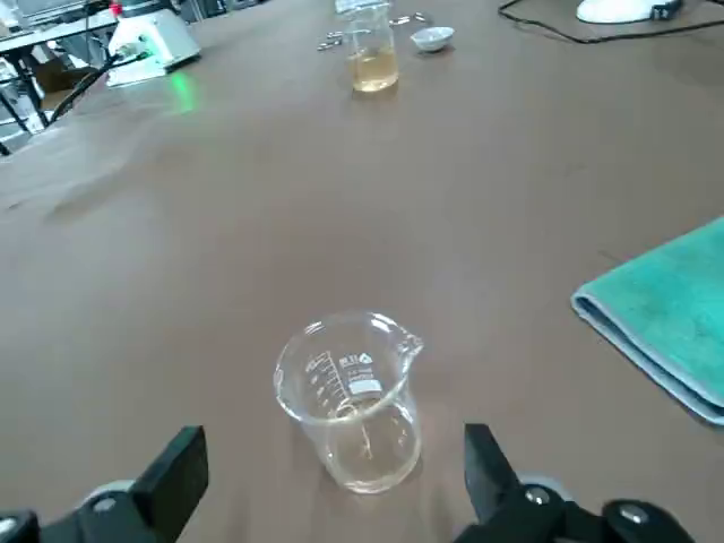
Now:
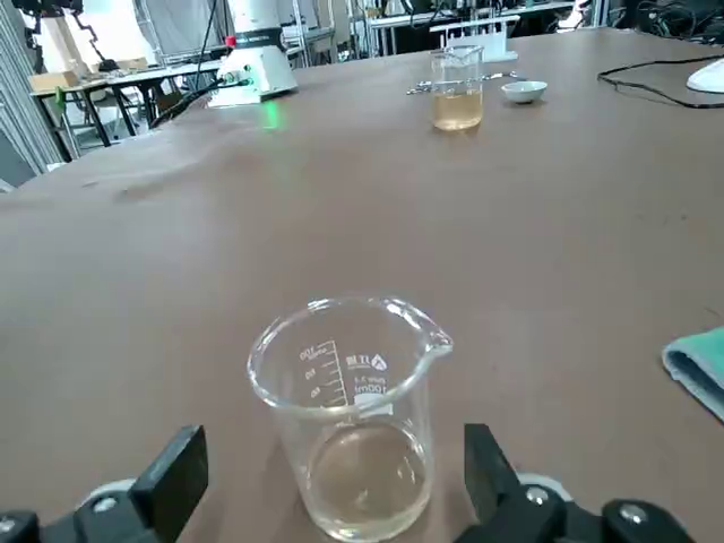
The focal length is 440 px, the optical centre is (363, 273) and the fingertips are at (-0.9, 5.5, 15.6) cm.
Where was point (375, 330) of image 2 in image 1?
[358, 337]
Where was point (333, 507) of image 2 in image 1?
[353, 474]
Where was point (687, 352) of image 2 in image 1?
[588, 297]
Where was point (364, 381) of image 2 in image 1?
[355, 373]
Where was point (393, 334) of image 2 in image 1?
[373, 338]
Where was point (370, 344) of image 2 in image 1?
[357, 347]
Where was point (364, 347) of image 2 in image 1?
[352, 350]
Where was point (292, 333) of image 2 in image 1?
[297, 356]
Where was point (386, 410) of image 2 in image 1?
[375, 388]
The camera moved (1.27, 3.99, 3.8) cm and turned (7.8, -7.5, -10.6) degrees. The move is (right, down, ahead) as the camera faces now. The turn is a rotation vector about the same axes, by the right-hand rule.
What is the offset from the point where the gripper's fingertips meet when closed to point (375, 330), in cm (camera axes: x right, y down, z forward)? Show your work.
Match in image 1: (358, 337)
Lens distortion: small
With the camera's turn undone = (358, 337) rotated by (-7.8, 7.5, 10.6) degrees = (398, 403)
Shift in y = 403 - 330 = 73 px
Pixels from centre = 403 - 273 = 130 px
Depth = (focal length * move down - pixels from centre * move ahead) / shift = (440 * 3.99 - 130 * 3.8) / 73 = (1755.6 - 494) / 73 = 1261.6 / 73 = 17.3 cm
Right of the camera = (x - centre x) * depth / focal length = (375 - 363) * 17.3 / 440 = 0.5 cm
Down from the camera = (y - centre y) * depth / focal length = (330 - 273) * 17.3 / 440 = 2.2 cm
Offset = (right, down, depth) - fingertips = (0.5, 2.2, 17.3) - (-0.9, 5.5, 15.6) = (1.4, -3.3, 1.7) cm
Between the fingers? no
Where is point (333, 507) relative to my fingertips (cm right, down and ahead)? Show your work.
Match in image 1: (353, 474)
Lens distortion: small
With the camera's turn undone = (353, 474) rotated by (-7.8, 7.5, 10.6) degrees = (366, 551)
Shift in y = 551 - 507 = 44 px
Pixels from centre = 551 - 273 = 278 px
Depth = (focal length * move down - pixels from centre * move ahead) / shift = (440 * 3.99 - 278 * 3.8) / 44 = (1755.6 - 1056.4) / 44 = 699.2 / 44 = 15.9 cm
Right of the camera = (x - centre x) * depth / focal length = (333 - 363) * 15.9 / 440 = -1.1 cm
Down from the camera = (y - centre y) * depth / focal length = (507 - 273) * 15.9 / 440 = 8.5 cm
Offset = (right, down, depth) - fingertips = (-1.1, 8.5, 15.9) - (-0.9, 5.5, 15.6) = (-0.2, 3.0, 0.3) cm
Between the fingers? no
